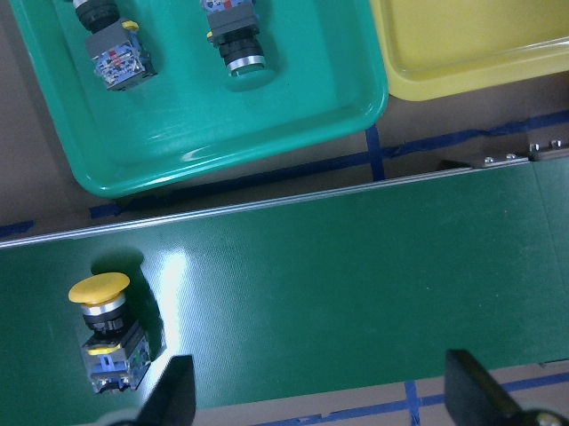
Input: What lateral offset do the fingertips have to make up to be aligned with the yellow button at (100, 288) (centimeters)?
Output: 13.8 cm to the left
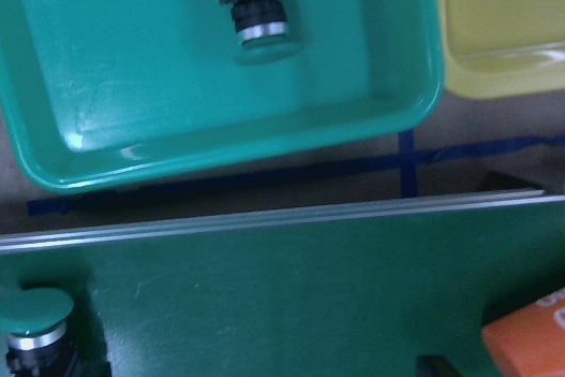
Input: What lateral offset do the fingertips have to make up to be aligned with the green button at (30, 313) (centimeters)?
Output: 11.1 cm to the left
